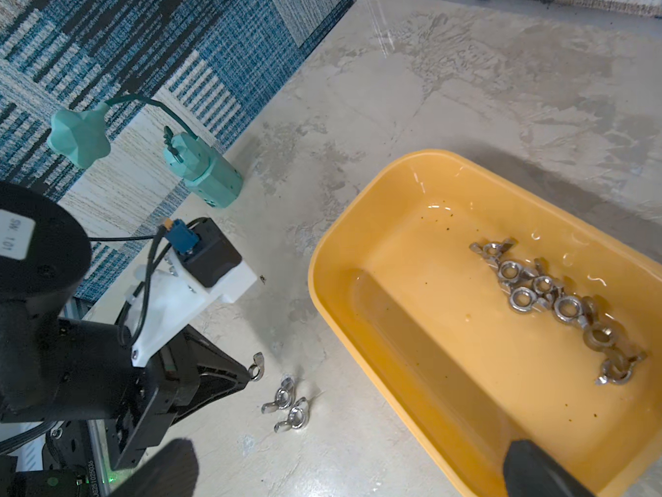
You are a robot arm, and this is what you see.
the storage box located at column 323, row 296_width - 7 inches
